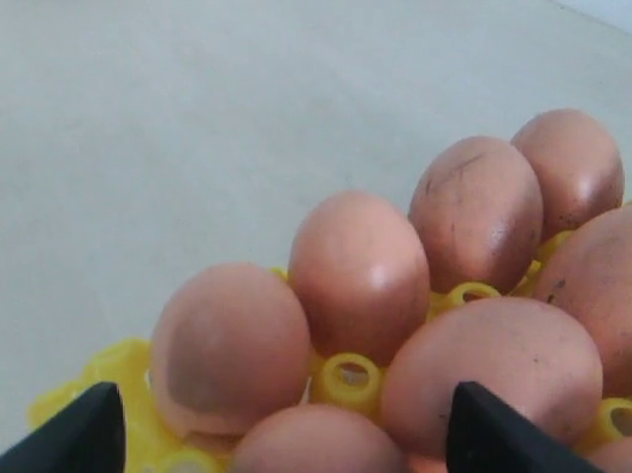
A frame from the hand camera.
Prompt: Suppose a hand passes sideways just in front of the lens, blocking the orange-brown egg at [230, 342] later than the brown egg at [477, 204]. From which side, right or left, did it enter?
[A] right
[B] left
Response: [A] right

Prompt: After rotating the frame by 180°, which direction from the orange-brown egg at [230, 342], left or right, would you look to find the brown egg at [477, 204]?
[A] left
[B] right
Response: [A] left

